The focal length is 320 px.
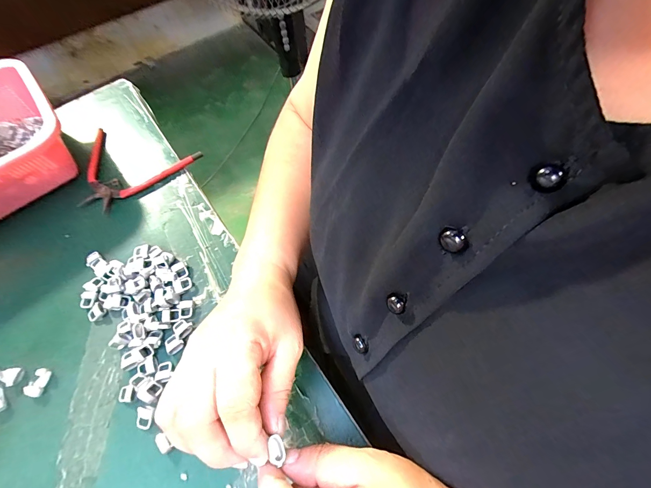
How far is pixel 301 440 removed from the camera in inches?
9.87

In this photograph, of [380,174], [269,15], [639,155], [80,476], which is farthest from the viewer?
[269,15]

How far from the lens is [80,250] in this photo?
351mm

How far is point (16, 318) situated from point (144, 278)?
0.464ft

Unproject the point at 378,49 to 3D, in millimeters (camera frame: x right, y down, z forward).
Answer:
(29, -105, 171)

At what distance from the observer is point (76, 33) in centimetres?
137.2

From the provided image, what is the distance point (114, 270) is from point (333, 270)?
0.250 m

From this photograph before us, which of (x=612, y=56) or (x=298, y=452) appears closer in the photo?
(x=612, y=56)

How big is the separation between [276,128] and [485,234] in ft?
0.852

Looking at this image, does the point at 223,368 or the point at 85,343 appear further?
the point at 85,343

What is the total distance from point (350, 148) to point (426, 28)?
0.068 metres

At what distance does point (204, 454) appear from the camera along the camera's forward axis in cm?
17.2

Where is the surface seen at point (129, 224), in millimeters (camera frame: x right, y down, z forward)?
(-226, -22, 364)

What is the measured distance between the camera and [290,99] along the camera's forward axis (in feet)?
1.070

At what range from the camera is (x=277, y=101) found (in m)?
1.398

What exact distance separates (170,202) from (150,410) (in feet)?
0.732

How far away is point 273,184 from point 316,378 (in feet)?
0.580

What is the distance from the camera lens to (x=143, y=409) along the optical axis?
26.4 centimetres

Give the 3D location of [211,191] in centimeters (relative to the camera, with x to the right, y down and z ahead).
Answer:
(-46.9, -21.8, 130.0)

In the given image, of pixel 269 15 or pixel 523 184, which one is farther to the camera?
pixel 269 15

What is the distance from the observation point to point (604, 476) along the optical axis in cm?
13.7

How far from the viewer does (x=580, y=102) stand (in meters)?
0.103

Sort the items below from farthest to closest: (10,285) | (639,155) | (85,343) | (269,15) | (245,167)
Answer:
(245,167), (269,15), (10,285), (85,343), (639,155)
